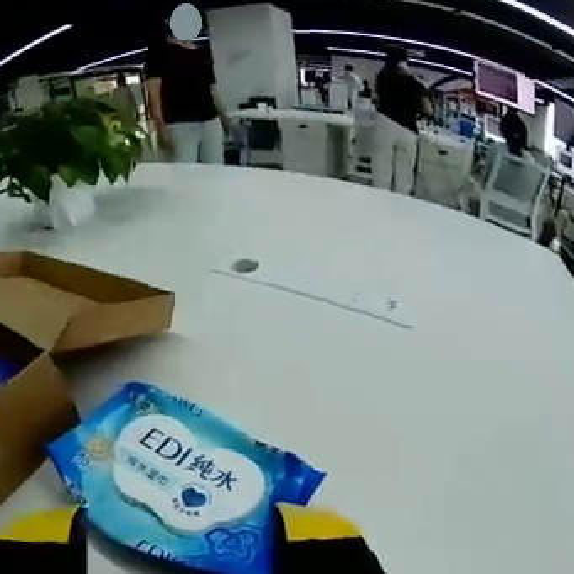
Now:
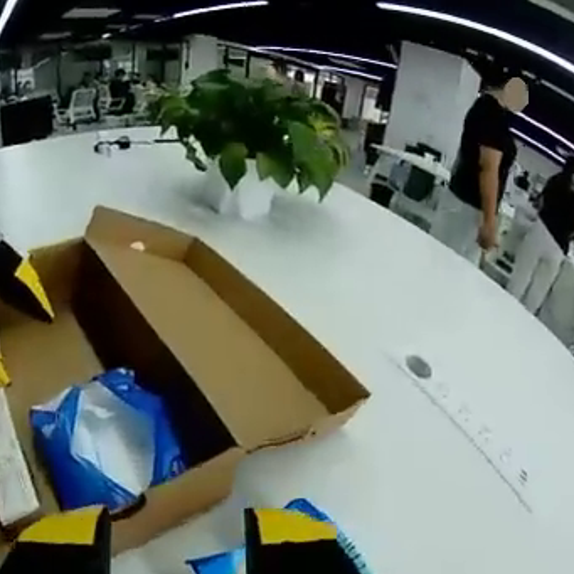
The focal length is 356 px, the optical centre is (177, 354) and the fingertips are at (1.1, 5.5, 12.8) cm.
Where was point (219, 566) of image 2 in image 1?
[66, 442]
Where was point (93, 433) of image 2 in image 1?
out of view
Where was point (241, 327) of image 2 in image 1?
[70, 298]
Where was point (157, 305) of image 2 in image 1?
[1, 308]
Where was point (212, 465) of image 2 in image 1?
[30, 372]
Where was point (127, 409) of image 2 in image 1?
out of view
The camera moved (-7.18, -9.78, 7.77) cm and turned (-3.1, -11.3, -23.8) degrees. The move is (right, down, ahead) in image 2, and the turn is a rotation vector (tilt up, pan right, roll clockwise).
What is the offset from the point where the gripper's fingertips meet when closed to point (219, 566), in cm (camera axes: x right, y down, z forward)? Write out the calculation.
In image 1: (66, 442)
Lens distortion: too large to triangulate
Depth by eye ≈ 17.7 cm
Right of the camera ≈ 2.4 cm
Down from the camera ≈ 12.2 cm
Offset = (right, down, depth) - fingertips = (2.4, 12.2, 17.7) - (1.1, 5.5, 12.8) = (1.3, 6.7, 4.9) cm
Between the fingers? no
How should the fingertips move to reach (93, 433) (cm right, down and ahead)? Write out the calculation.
In image 1: out of view, so can't triangulate
Depth by eye ≈ 24.0 cm
Right of the camera ≈ -5.9 cm
Down from the camera ≈ 5.6 cm
Offset = (right, down, depth) - fingertips = (-5.9, 5.6, 24.0) - (1.1, 5.5, 12.8) = (-7.0, 0.1, 11.2) cm
Between the fingers? no
